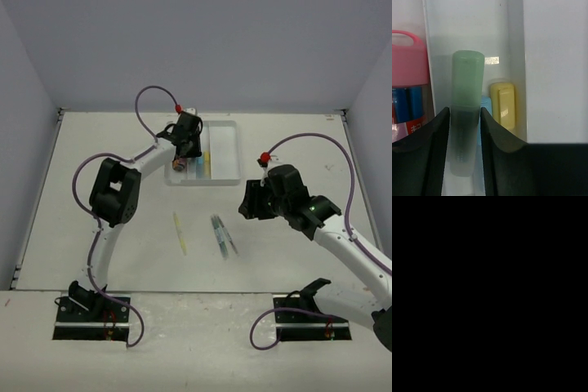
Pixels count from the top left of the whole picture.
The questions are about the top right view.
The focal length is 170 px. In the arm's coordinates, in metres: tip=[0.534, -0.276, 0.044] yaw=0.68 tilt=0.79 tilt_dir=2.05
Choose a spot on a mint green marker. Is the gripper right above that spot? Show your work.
Mint green marker: at (467, 74)
Where the gripper would land: (463, 119)
Offset right in the image ~ 0.002 m
Offset up in the image ~ 0.039 m
Image right, in the arm's axes = (cos(yaw), sin(yaw)) = (cos(0.68), sin(0.68)) = (0.778, 0.629)
Image up, in the arm's axes = (-sin(yaw), cos(yaw)) = (-0.629, 0.778)
Move = offset right * image right + offset up * image up = 0.002 * (0.778, 0.629) + 0.039 * (-0.629, 0.778) = (-0.023, 0.032) m
New position = tip + move = (0.534, -0.276) + (-0.023, 0.032) = (0.511, -0.244) m
Distance to move = sqrt((-0.023)**2 + 0.032**2) = 0.039 m
Lined up (within 0.02 m)? 0.039 >= 0.02, so no
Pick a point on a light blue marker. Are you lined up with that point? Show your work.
Light blue marker: at (486, 104)
Where the gripper would land: (463, 119)
Offset right in the image ~ 0.022 m
Offset up in the image ~ 0.012 m
Image right, in the arm's axes = (cos(yaw), sin(yaw)) = (cos(0.68), sin(0.68)) = (0.778, 0.629)
Image up, in the arm's axes = (-sin(yaw), cos(yaw)) = (-0.629, 0.778)
Move = offset right * image right + offset up * image up = 0.022 * (0.778, 0.629) + 0.012 * (-0.629, 0.778) = (0.010, 0.023) m
New position = tip + move = (0.534, -0.276) + (0.010, 0.023) = (0.544, -0.253) m
Distance to move = sqrt(0.010**2 + 0.023**2) = 0.025 m
Lined up (within 0.02 m)? 0.025 >= 0.02, so no
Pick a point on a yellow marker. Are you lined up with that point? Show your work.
Yellow marker: at (501, 100)
Where the gripper would land: (463, 119)
Offset right in the image ~ 0.035 m
Offset up in the image ~ 0.015 m
Image right, in the arm's axes = (cos(yaw), sin(yaw)) = (cos(0.68), sin(0.68)) = (0.778, 0.629)
Image up, in the arm's axes = (-sin(yaw), cos(yaw)) = (-0.629, 0.778)
Move = offset right * image right + offset up * image up = 0.035 * (0.778, 0.629) + 0.015 * (-0.629, 0.778) = (0.018, 0.034) m
New position = tip + move = (0.534, -0.276) + (0.018, 0.034) = (0.552, -0.242) m
Distance to move = sqrt(0.018**2 + 0.034**2) = 0.038 m
Lined up (within 0.02 m)? 0.038 >= 0.02, so no
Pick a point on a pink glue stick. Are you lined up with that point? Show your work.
Pink glue stick: at (399, 63)
Where the gripper would land: (463, 119)
Offset right in the image ~ -0.046 m
Offset up in the image ~ 0.045 m
Image right, in the arm's axes = (cos(yaw), sin(yaw)) = (cos(0.68), sin(0.68)) = (0.778, 0.629)
Image up, in the arm's axes = (-sin(yaw), cos(yaw)) = (-0.629, 0.778)
Move = offset right * image right + offset up * image up = -0.046 * (0.778, 0.629) + 0.045 * (-0.629, 0.778) = (-0.064, 0.006) m
New position = tip + move = (0.534, -0.276) + (-0.064, 0.006) = (0.470, -0.270) m
Distance to move = sqrt((-0.064)**2 + 0.006**2) = 0.064 m
Lined up (within 0.02 m)? 0.064 >= 0.02, so no
